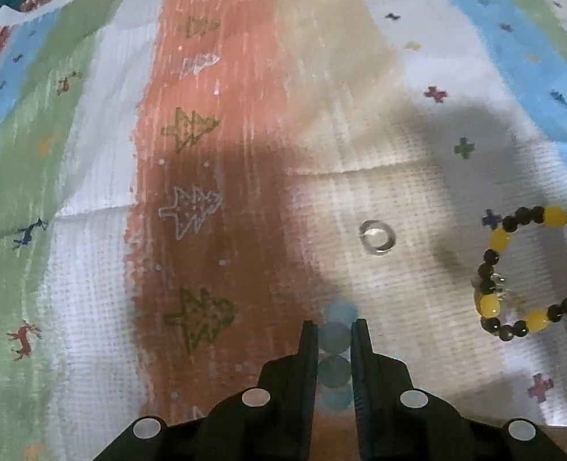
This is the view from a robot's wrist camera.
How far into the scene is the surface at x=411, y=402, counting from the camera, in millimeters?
70mm.
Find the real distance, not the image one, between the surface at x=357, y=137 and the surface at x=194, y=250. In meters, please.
0.132m.
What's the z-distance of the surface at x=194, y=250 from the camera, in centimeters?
20.6cm.
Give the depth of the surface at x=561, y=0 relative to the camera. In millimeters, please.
345mm.
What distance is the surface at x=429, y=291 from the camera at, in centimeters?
18.9cm.
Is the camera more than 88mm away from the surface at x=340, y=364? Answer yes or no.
Yes.
